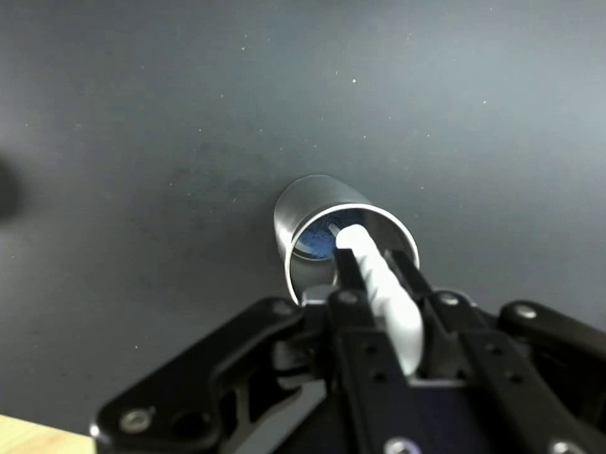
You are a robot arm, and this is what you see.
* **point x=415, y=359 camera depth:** 5 in.
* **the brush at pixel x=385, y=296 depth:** 6 in.
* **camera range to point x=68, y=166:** 19 in.
